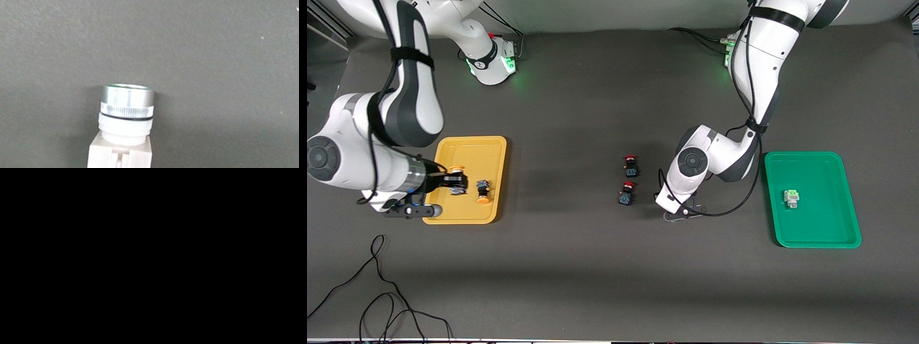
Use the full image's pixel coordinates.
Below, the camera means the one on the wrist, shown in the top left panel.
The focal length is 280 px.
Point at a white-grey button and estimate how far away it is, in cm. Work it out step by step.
Pixel: (120, 153)
Edge pixels: (89, 146), (152, 153)
Apparent size = sqrt((152 - 89)^2 + (153 - 146)^2) = 63 px
True size ≈ 3.0 cm
Distance from the camera = focal length * true size / apparent size = 280 * 3.0 / 63 = 13.3 cm
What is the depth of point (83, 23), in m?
0.157
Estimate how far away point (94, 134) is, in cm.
16.7
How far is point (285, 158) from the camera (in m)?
0.170
